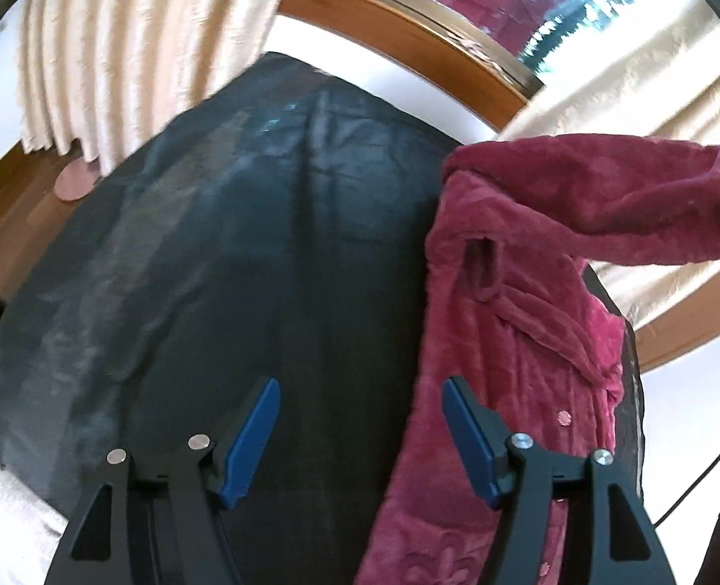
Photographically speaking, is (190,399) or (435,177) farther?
(435,177)

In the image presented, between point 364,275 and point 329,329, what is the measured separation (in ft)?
0.205

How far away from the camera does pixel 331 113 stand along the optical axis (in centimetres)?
36.3

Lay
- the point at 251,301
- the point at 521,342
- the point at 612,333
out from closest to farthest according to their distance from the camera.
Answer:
the point at 251,301 < the point at 521,342 < the point at 612,333

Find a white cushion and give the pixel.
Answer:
[4, 514]

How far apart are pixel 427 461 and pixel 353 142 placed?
35.3 centimetres

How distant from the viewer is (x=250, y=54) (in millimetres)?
473

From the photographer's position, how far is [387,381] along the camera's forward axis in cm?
22.7

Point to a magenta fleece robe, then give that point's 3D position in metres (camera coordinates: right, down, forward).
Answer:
[525,340], at (0.195, 0.056, 0.318)

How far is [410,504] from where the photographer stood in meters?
0.177

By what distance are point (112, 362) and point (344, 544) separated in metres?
0.194

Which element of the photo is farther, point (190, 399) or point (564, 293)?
point (564, 293)

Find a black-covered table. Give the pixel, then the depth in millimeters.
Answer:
(247, 271), 215 millimeters

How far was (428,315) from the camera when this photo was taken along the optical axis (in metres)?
0.272

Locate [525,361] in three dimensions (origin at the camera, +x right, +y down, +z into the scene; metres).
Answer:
(0.186, 0.077, 0.302)

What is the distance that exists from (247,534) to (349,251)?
0.235 meters

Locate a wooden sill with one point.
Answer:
[416,18]

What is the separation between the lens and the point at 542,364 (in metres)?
0.319

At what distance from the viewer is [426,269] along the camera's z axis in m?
0.303

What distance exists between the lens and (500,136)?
58.1 cm

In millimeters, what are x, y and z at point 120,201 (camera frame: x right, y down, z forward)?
(-196, -75, 185)
